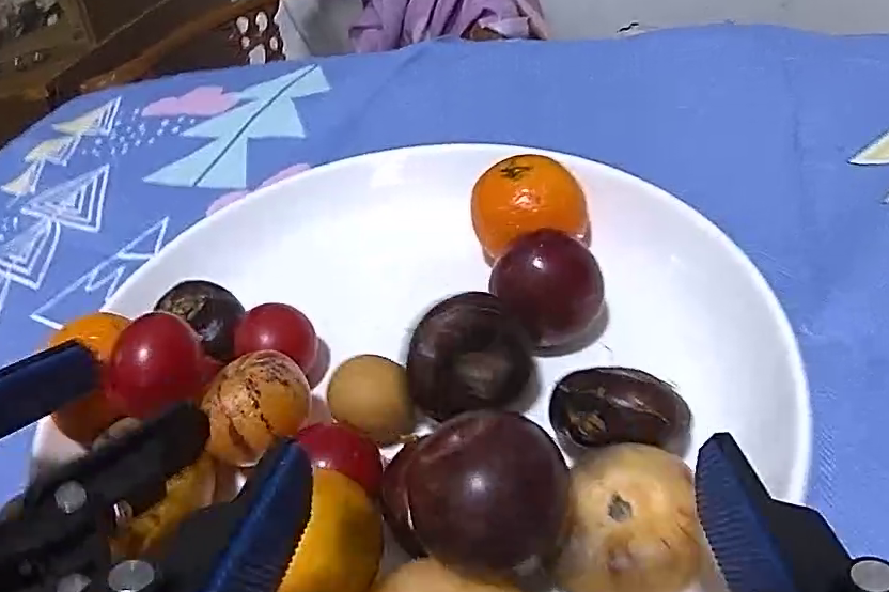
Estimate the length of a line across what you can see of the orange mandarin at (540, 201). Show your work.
Physical size ~ 4.4 cm
Edges: (471, 217), (583, 192)
Size in pixels = sqrt((583 - 471)**2 + (217 - 192)**2) = 115 px
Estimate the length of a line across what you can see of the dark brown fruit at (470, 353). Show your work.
Physical size ~ 3.7 cm
Edges: (405, 365), (530, 343)
Size in pixels = sqrt((530 - 405)**2 + (365 - 343)**2) = 127 px
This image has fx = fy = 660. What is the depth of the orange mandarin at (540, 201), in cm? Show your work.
Depth = focal length * physical size / size in pixels = 660 * 4.4 / 115 = 25.3 cm
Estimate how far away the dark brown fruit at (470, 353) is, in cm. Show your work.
Depth = focal length * physical size / size in pixels = 660 * 3.7 / 127 = 19.2 cm
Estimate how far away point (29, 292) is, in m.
0.311
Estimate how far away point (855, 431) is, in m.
0.198
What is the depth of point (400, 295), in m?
0.266
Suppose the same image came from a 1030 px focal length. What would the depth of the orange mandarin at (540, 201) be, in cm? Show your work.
Depth = focal length * physical size / size in pixels = 1030 * 4.4 / 115 = 39.4 cm
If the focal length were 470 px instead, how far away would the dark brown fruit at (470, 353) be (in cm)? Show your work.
Depth = focal length * physical size / size in pixels = 470 * 3.7 / 127 = 13.7 cm
